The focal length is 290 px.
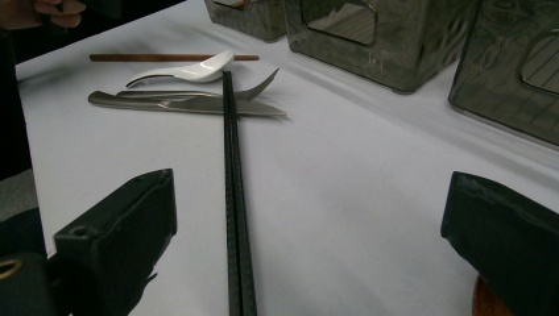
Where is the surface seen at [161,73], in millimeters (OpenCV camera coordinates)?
(-125, -90, 303)

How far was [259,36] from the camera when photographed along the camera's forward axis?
344 mm

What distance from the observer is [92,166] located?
0.769 feet

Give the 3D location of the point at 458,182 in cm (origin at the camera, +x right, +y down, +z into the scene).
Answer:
(4.9, 0.7, 7.8)

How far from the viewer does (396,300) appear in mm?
127

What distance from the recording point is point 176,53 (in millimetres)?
368

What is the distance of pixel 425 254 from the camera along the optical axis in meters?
0.14

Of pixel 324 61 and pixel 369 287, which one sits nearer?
pixel 369 287

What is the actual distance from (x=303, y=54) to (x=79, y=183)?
9.29 inches

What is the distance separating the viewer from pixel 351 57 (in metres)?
0.24

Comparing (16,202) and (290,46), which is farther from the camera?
(16,202)

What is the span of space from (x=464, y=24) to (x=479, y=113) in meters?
0.08

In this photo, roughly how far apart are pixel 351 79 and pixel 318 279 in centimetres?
17.7

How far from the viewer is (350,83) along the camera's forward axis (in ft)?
0.82

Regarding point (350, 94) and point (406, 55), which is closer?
point (406, 55)

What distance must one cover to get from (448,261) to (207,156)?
0.17 m

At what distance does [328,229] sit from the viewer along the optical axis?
157mm

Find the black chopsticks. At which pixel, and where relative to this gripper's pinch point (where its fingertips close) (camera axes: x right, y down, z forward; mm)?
[235,198], offset (-36, 18, 66)
